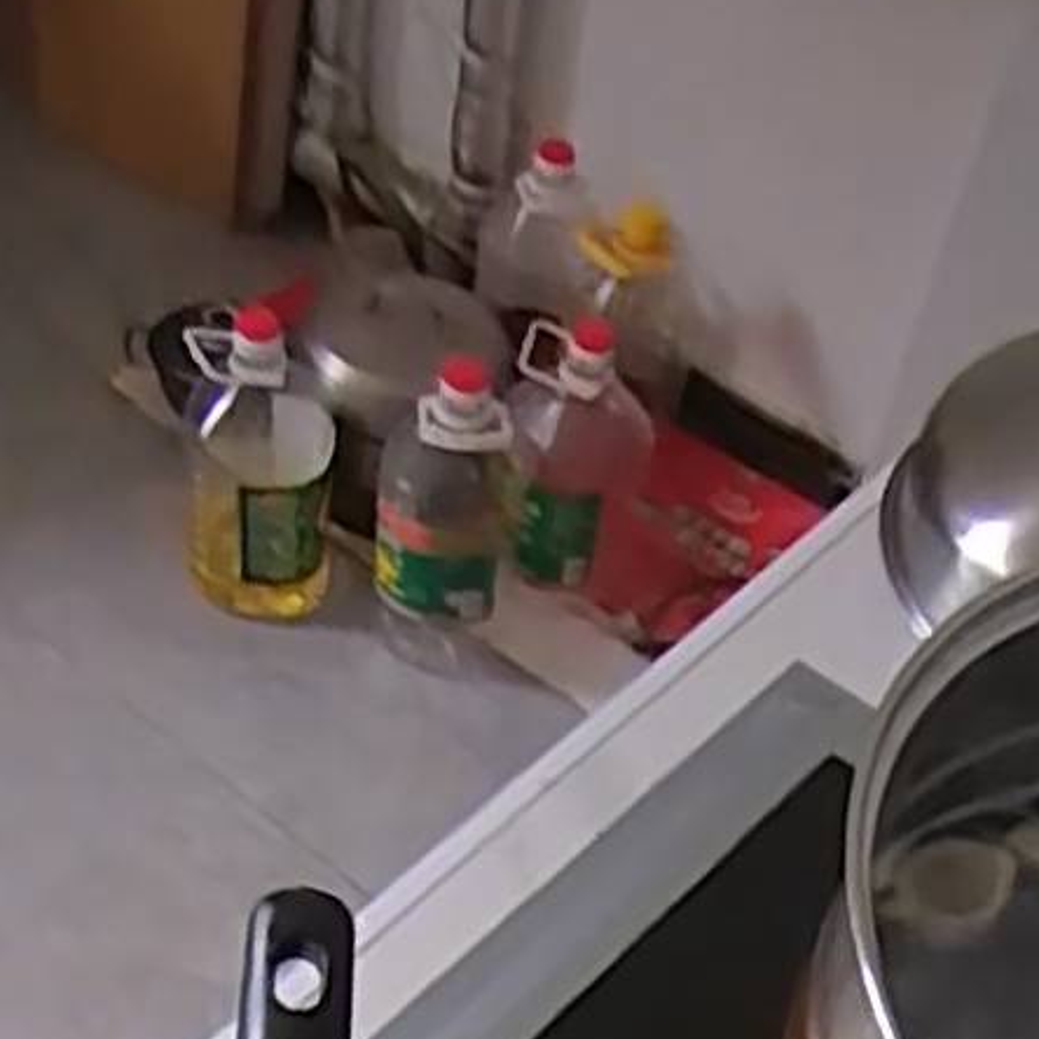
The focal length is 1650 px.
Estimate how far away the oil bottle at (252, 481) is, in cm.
177.8
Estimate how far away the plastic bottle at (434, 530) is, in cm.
171.1
